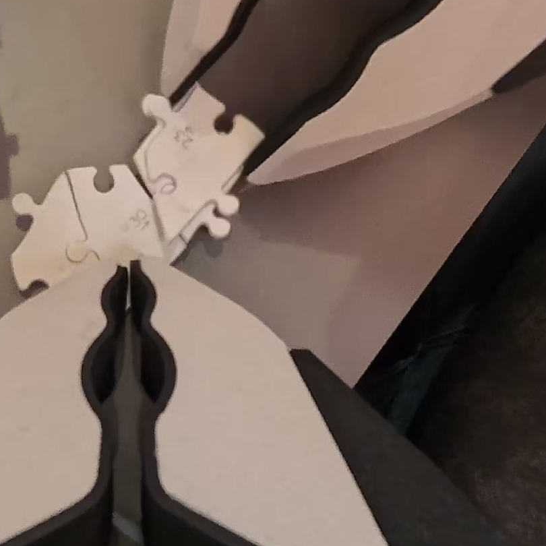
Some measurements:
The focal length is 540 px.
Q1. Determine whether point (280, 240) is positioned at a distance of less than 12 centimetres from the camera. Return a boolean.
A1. False

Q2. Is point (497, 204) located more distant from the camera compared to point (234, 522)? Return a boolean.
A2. True

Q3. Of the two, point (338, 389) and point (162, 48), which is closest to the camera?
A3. point (338, 389)

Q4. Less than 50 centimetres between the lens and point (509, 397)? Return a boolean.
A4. True

